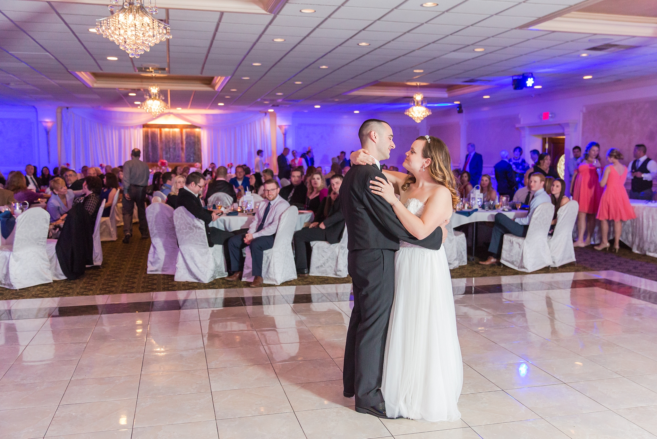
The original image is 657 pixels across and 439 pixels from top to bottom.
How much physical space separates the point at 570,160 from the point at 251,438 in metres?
10.4

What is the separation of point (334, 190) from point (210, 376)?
327cm

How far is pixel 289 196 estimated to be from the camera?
25.5 feet

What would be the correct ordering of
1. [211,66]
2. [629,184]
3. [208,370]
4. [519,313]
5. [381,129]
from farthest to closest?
[629,184] > [211,66] > [519,313] > [208,370] > [381,129]

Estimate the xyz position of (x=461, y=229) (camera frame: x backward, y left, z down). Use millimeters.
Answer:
(-8203, -2062, 156)

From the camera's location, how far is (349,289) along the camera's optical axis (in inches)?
221

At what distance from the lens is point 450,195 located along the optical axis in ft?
8.91

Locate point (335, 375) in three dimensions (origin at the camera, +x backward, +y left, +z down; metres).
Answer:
(-3.33, -0.04, 0.98)

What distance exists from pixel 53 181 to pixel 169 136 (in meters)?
11.0

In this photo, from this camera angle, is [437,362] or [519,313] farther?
[519,313]

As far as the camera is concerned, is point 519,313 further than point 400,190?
Yes

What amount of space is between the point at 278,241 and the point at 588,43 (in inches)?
191

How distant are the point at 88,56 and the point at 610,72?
8614 mm

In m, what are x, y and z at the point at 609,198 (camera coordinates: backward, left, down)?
(-8.09, -4.29, -0.33)

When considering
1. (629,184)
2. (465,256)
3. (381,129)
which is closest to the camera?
(381,129)

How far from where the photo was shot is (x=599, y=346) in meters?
3.85

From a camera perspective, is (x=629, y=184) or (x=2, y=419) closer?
(x=2, y=419)

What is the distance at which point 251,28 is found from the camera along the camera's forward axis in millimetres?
6246

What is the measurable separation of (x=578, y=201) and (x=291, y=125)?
1102 cm

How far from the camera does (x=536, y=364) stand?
3.50 m

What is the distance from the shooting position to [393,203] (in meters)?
2.53

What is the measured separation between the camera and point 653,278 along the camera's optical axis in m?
6.21

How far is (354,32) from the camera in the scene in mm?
6453
